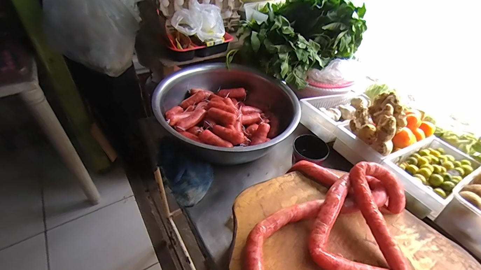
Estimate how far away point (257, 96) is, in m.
0.66
